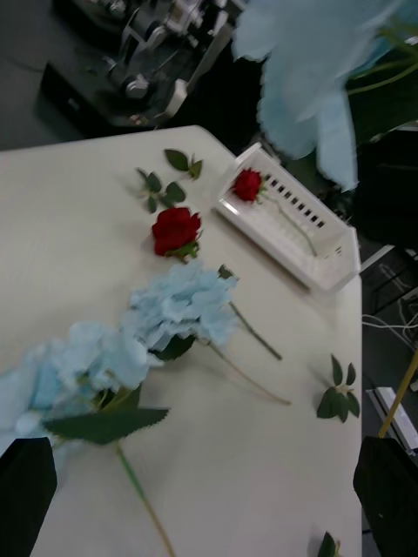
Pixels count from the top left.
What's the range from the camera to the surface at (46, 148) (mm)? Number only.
563
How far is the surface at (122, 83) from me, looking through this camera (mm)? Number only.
2182
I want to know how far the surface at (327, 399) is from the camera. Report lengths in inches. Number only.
22
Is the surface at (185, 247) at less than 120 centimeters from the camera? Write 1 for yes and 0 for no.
1
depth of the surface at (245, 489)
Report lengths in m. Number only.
0.38
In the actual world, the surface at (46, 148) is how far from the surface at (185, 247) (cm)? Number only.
29
